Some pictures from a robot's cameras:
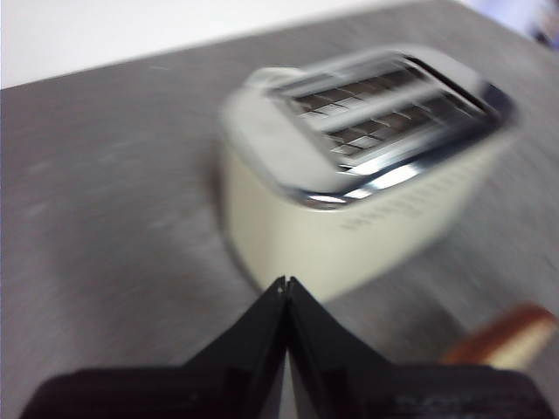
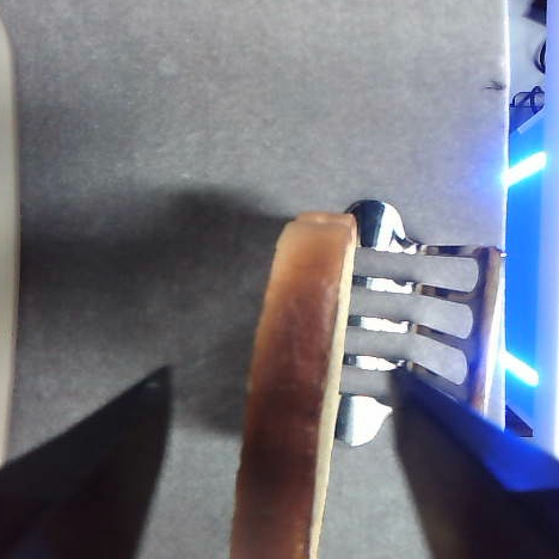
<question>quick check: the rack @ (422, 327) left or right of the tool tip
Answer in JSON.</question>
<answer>{"value": "right"}</answer>
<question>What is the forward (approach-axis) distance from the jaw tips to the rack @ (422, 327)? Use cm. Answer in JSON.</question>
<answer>{"value_cm": 12.9}</answer>
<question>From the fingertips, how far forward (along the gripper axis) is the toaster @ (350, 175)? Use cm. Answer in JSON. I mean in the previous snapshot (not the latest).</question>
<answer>{"value_cm": 16.5}</answer>
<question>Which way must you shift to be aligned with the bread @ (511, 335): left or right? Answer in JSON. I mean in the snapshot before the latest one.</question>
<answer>{"value": "right"}</answer>
